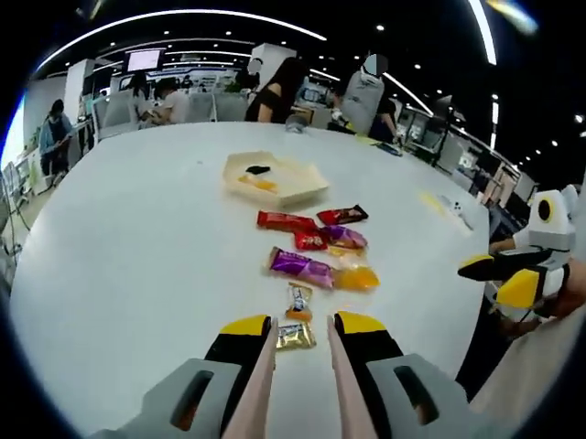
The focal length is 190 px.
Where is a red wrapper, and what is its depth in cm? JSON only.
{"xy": [354, 214], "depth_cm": 33.5}
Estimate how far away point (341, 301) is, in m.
0.20
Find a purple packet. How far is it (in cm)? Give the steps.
Pixel: (296, 265)
Edges: (269, 257), (333, 278)
Apparent span = √((333 - 269)² + (278 - 257)²) = 67 px
Actual span ≈ 7.5 cm
Distance = focal length × actual span / apparent span = 190 × 7.5 / 67 = 21.3 cm
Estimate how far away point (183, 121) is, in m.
1.32
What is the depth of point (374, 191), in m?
0.48
